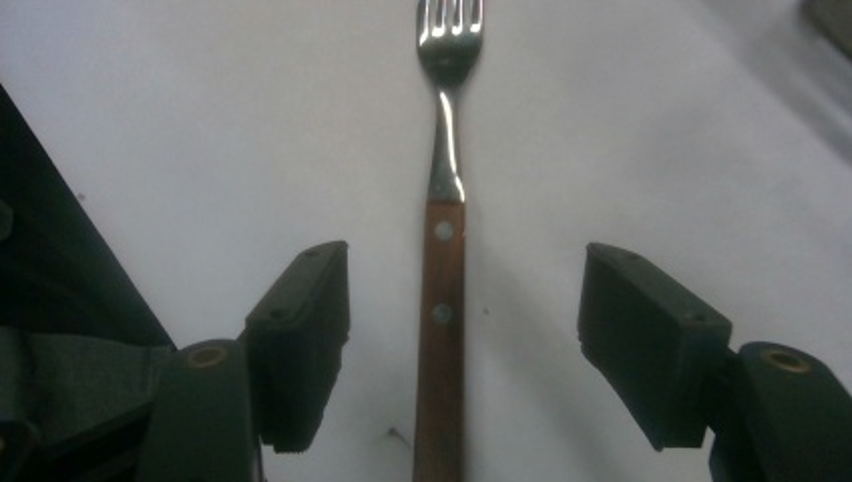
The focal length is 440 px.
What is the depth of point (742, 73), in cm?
14.8
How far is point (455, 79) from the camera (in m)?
0.16
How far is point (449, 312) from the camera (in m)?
0.15
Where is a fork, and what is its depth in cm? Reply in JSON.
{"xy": [443, 258], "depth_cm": 14.8}
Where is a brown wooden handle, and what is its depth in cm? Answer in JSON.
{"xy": [439, 436], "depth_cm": 14.2}
